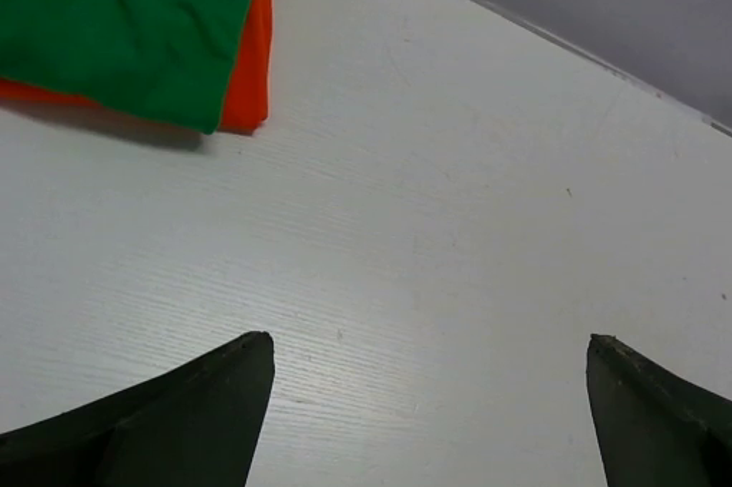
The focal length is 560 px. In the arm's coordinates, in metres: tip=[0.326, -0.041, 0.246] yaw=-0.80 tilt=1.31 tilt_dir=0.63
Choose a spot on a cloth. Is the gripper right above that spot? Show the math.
Cloth: pixel (122, 20)
Going straight down, the gripper lands at: (260, 438)
Error right in the image ≈ -0.119 m
Error up in the image ≈ 0.220 m
Image right, in the arm's axes = (cos(yaw), sin(yaw)) = (cos(-0.80), sin(-0.80)) = (0.697, -0.717)
Image up, in the arm's axes = (-sin(yaw), cos(yaw)) = (0.717, 0.697)
Move = error right × image right + error up × image up = -0.119 × (0.697, -0.717) + 0.220 × (0.717, 0.697) = (0.075, 0.239) m
Goal = tip + move = (0.326, -0.041) + (0.075, 0.239) = (0.401, 0.198) m
Distance to move = √(0.075² + 0.239²) = 0.250 m
Lined up (within 0.02 m)? 0.250 ≥ 0.02, so no
